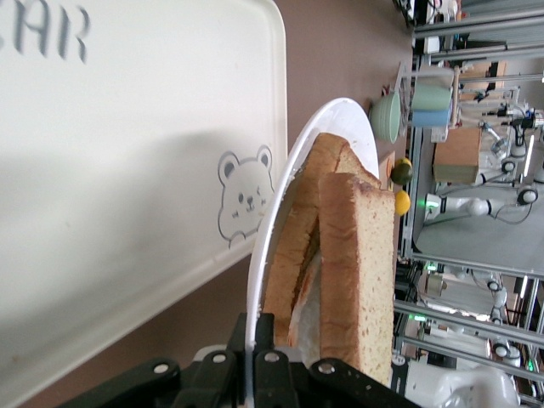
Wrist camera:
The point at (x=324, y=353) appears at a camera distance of 15.8 cm.
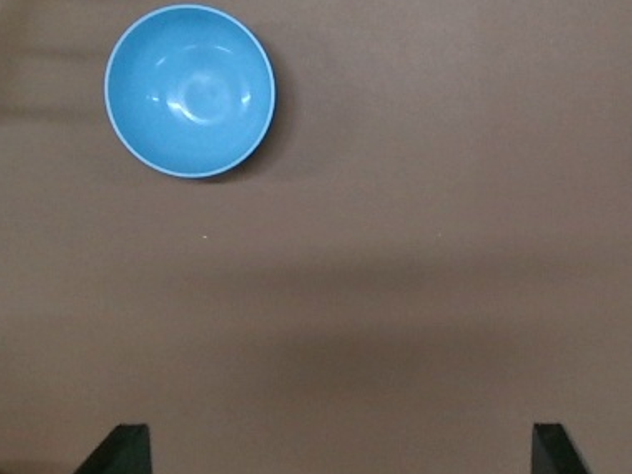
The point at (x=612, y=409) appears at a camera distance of 56.9 cm.
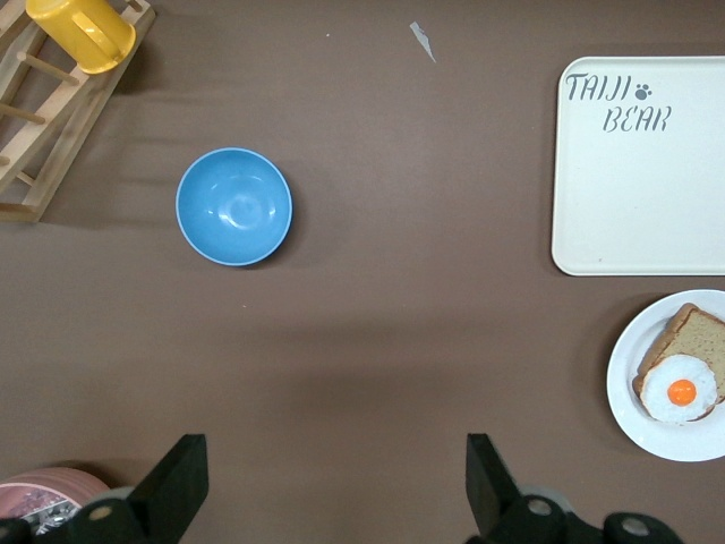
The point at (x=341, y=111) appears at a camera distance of 54.4 cm.
